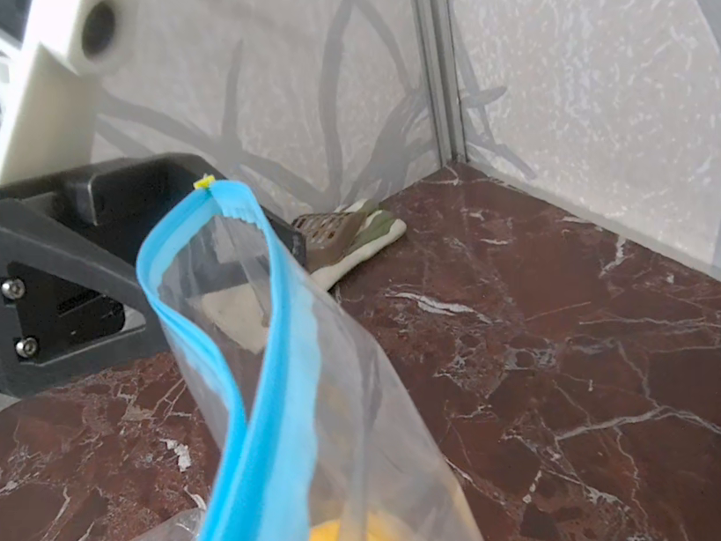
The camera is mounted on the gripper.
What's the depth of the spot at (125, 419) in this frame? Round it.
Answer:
58 centimeters
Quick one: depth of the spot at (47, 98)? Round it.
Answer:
23 centimeters
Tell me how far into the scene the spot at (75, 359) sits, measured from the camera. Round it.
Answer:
21 centimeters
